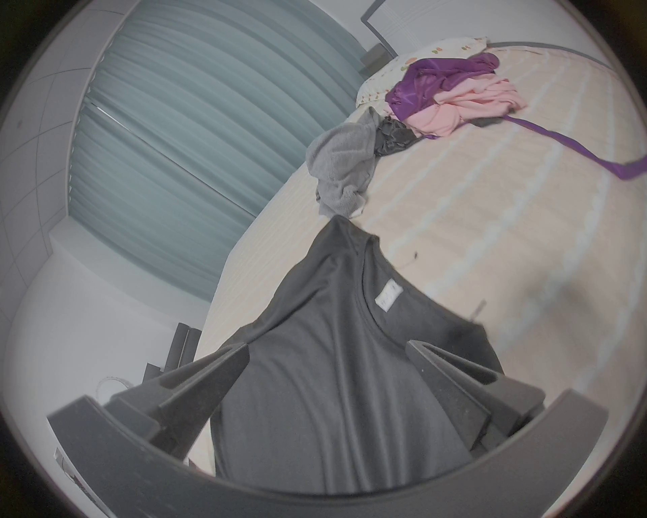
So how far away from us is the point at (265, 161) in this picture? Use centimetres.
About 128.0 centimetres from the camera.
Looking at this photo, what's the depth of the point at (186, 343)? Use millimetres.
Estimated at 1727 millimetres.
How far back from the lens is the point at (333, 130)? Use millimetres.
It's roughly 326 millimetres from the lens.
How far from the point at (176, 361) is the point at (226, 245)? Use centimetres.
Close to 155.2 centimetres.
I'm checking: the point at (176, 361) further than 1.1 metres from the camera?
yes
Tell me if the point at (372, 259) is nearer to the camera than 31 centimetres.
yes
